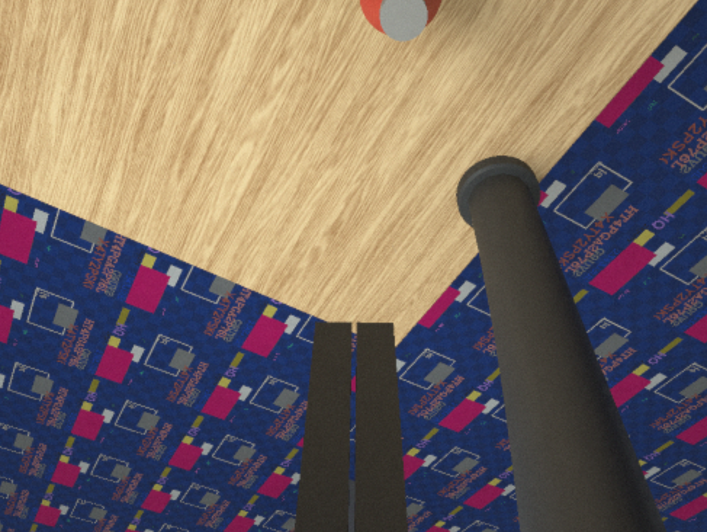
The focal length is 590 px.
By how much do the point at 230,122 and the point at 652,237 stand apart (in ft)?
4.544

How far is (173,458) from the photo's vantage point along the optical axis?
2347mm

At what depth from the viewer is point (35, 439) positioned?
2.297 metres

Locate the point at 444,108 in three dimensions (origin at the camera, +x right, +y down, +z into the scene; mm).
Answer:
(94, -162, 605)

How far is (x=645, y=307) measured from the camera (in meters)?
1.779

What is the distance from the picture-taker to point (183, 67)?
58.7 centimetres

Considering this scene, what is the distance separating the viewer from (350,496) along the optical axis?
2.339m

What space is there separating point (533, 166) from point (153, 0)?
1.372 feet

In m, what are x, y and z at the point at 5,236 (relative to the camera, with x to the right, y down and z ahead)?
(-1.004, -0.086, 1.687)

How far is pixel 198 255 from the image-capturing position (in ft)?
2.400

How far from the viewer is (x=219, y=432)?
223.0cm

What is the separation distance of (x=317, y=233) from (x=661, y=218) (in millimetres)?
1240

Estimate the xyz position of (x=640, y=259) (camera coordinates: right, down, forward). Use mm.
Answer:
(815, -18, 1669)

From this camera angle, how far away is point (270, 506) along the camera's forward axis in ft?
8.358

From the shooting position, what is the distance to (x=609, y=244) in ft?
5.386
